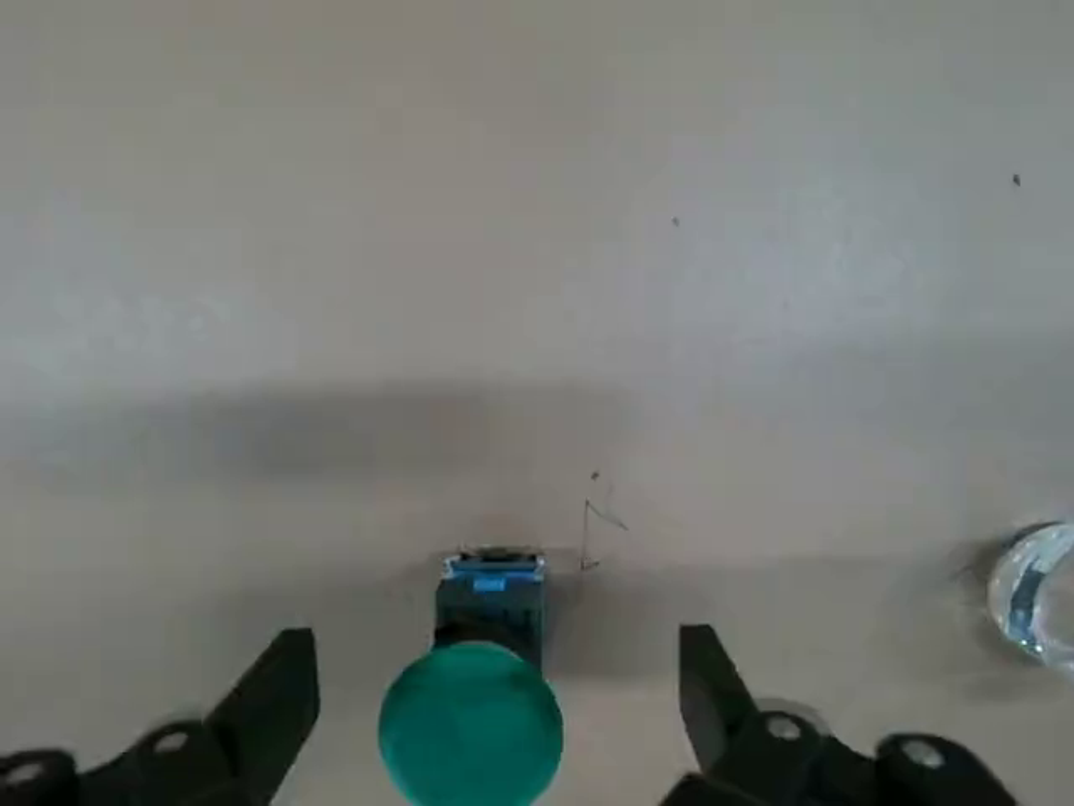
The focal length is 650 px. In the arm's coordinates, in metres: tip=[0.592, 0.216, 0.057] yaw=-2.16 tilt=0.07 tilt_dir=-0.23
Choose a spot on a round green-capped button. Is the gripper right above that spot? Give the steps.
Round green-capped button: pixel (474, 722)
Spot straight below the gripper: (503, 633)
Error right in the picture ~ -0.003 m
Error up in the picture ~ -0.006 m
Picture right, in the arm's axes = (cos(yaw), sin(yaw)) = (cos(-2.16), sin(-2.16)) = (-0.556, -0.831)
Picture up, in the arm's axes = (-sin(yaw), cos(yaw)) = (0.831, -0.556)
Move = error right * picture right + error up * picture up = -0.003 * (-0.556, -0.831) + (-0.006) * (0.831, -0.556) = (-0.003, 0.006) m
Target = tip + move = (0.592, 0.216) + (-0.003, 0.006) = (0.589, 0.222) m
Distance to move = sqrt((-0.003)**2 + 0.006**2) = 0.007 m
Lined up (within 0.02 m)? 0.007 < 0.02, so yes
